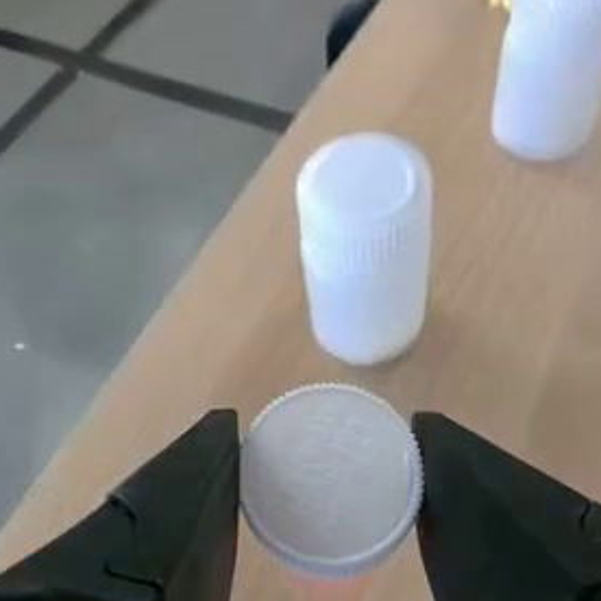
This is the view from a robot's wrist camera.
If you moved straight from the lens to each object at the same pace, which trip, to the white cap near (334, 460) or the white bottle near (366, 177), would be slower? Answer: the white bottle
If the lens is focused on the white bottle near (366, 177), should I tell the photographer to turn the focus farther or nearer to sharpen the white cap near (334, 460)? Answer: nearer
